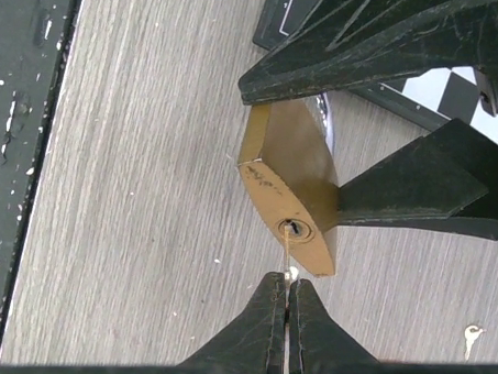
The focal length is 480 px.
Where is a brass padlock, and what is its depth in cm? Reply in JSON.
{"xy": [286, 158], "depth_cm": 16.4}
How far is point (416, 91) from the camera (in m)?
0.37
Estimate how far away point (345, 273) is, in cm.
39.8
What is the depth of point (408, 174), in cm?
20.9
